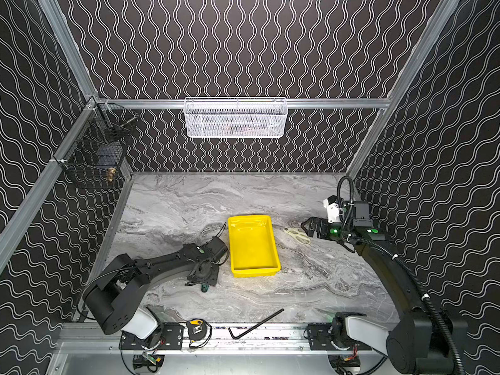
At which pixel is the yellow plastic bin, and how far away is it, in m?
(253, 249), 0.940 m
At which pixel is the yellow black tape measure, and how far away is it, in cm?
(197, 327), 75.0 cm
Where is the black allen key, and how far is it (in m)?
(261, 322), 0.782 m
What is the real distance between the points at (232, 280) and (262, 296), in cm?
12.3
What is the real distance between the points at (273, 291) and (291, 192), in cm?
49.9
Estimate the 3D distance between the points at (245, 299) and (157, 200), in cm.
60.9
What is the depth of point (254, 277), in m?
0.885
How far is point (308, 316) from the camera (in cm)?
80.2
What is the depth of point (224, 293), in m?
0.849
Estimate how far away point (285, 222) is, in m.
1.048
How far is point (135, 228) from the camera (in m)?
1.024
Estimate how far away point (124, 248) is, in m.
0.978
